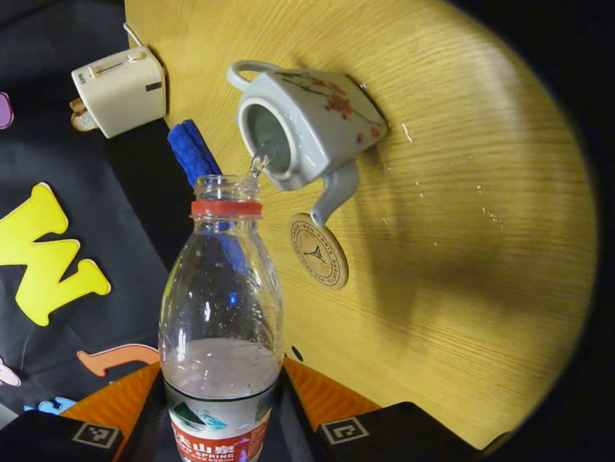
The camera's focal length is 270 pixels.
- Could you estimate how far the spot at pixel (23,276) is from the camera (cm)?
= 34.2
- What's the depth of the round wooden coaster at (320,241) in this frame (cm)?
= 26.8
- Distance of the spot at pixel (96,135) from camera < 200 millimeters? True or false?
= False.
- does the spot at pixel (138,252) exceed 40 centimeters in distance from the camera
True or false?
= True.
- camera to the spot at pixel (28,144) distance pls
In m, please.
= 0.328
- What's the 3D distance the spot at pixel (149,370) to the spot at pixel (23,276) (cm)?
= 66.6
